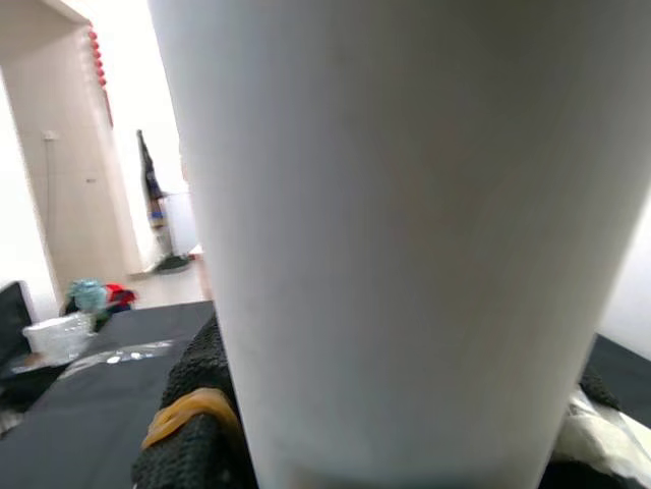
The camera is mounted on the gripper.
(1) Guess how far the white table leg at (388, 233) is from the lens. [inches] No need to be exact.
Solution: 2 inches
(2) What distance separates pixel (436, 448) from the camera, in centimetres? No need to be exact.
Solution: 6 centimetres
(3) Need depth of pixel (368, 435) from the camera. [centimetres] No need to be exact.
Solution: 6 centimetres
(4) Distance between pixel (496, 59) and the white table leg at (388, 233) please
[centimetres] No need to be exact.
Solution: 2 centimetres
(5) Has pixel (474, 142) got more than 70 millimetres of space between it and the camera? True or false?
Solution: False
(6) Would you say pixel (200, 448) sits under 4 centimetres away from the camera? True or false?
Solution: False
